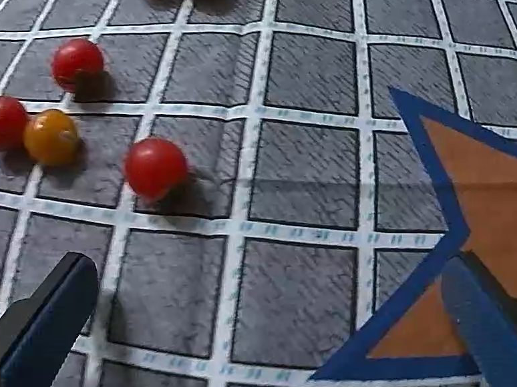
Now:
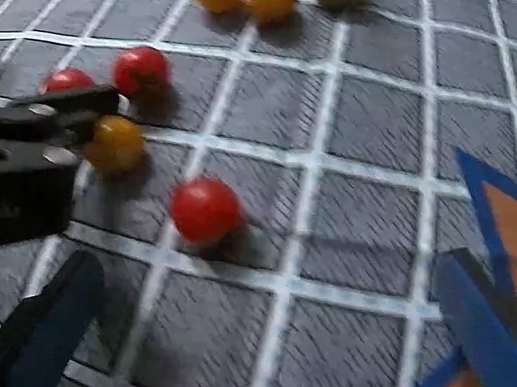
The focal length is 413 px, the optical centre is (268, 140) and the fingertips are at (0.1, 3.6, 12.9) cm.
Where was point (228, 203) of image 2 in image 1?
[176, 160]
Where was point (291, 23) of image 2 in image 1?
out of view
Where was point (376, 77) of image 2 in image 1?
[308, 31]
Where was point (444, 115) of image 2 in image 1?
[376, 59]
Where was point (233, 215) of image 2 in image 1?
[182, 171]
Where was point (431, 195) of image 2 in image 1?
[369, 132]
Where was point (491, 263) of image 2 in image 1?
[436, 190]
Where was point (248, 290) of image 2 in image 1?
[204, 238]
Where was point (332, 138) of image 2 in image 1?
[269, 90]
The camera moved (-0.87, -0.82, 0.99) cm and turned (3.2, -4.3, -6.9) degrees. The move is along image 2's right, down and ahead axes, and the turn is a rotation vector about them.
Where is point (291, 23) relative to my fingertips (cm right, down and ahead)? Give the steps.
Same point in image 1: out of view, so can't triangulate
Depth by eye ≈ 17.6 cm
Right of the camera ≈ 1.0 cm
Down from the camera ≈ -5.2 cm
From the fingertips = (right, down, depth) − fingertips = (1.0, -5.2, 17.6) − (0.1, 3.6, 12.9) = (0.9, -8.8, 4.7) cm
Between the fingers? no
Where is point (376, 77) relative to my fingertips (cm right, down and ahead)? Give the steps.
Same point in image 1: (308, 31)
Lens distortion: too large to triangulate
Depth by eye ≈ 15.6 cm
Right of the camera = (x − centre x) × depth ÷ focal length = (376 − 268) × 15.6 ÷ 413 = 4.1 cm
Down from the camera = (y − centre y) × depth ÷ focal length = (77 − 140) × 15.6 ÷ 413 = -2.4 cm
From the fingertips = (right, down, depth) − fingertips = (4.1, -2.4, 15.6) − (0.1, 3.6, 12.9) = (4.0, -6.0, 2.7) cm
Between the fingers? no
